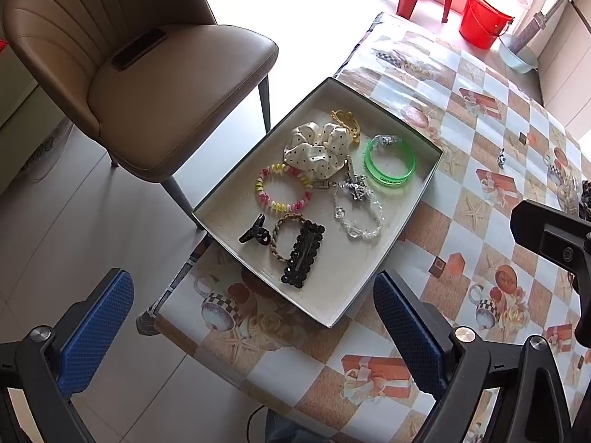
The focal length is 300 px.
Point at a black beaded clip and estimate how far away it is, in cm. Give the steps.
Pixel: (310, 239)
Edge pixels: (291, 284), (315, 223)
Span in pixels = √((315 − 291)² + (284 − 223)²) = 66 px
Physical span ≈ 8.0 cm
Depth = focal length × physical span ÷ span in pixels = 300 × 8.0 ÷ 66 = 36.4 cm
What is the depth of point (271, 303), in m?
0.331
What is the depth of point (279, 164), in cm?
39.5
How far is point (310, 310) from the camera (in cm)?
32.5
